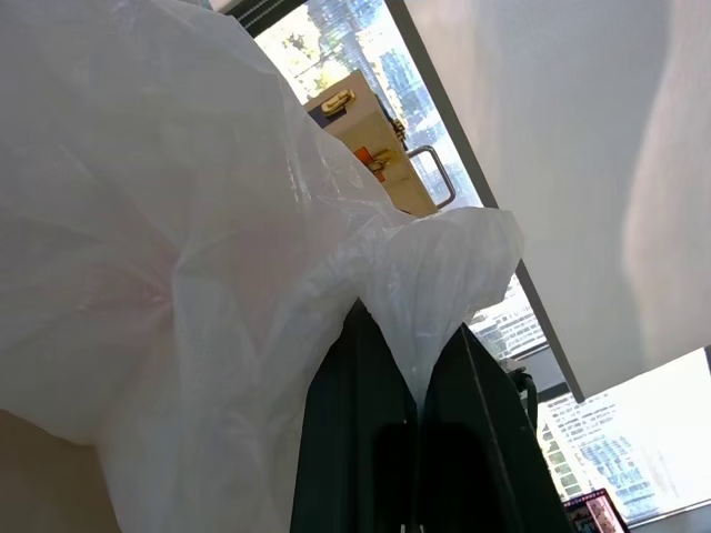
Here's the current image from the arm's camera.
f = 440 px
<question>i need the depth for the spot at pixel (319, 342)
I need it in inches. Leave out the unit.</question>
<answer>3.2</answer>
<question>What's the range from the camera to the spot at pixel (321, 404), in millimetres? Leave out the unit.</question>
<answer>65</answer>
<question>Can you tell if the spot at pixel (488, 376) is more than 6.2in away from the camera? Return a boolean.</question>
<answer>false</answer>
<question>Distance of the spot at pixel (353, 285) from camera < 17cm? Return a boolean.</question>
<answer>true</answer>
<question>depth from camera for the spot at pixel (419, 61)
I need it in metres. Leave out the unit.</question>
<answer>0.823</answer>
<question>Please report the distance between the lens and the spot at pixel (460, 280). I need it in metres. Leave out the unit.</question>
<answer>0.075</answer>
